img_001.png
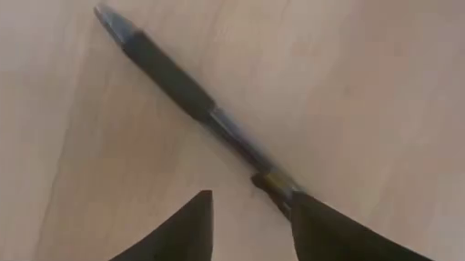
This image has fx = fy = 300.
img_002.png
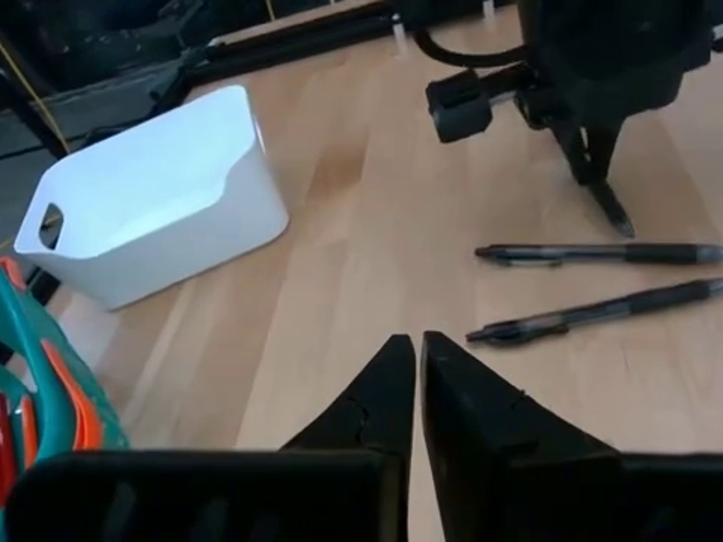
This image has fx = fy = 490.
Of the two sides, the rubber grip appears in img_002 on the right.
